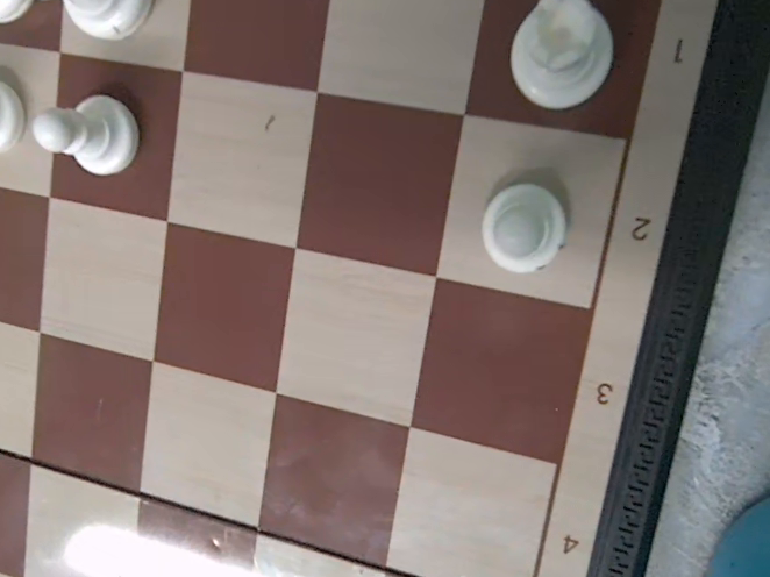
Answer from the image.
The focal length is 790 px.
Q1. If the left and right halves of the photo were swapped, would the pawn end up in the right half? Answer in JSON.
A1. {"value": "no"}

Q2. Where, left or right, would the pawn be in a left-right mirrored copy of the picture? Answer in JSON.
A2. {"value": "left"}

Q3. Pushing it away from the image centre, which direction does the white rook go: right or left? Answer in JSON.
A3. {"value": "right"}

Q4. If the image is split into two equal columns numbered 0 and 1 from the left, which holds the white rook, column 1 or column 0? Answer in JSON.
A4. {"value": "column 1"}

